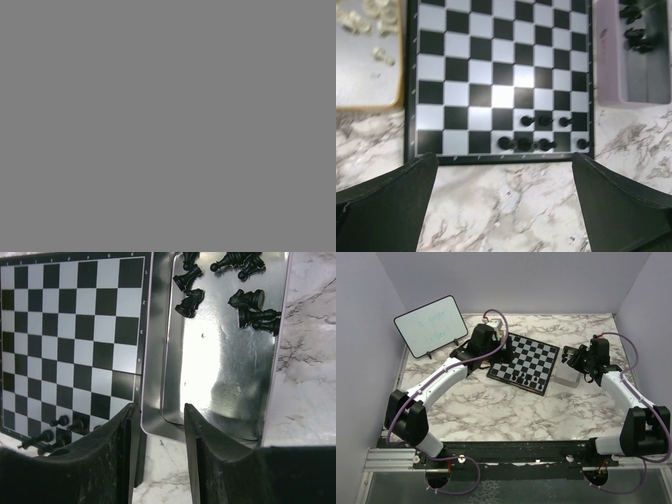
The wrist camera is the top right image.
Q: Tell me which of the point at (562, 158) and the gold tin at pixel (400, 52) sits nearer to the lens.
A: gold tin at pixel (400, 52)
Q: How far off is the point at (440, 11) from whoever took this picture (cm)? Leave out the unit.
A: 30.0
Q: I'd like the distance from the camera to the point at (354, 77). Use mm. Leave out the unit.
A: 282
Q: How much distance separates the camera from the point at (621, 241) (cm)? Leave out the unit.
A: 8.0
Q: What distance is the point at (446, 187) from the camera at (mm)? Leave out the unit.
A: 310
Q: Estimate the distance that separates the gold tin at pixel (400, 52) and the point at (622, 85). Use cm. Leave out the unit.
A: 35.8
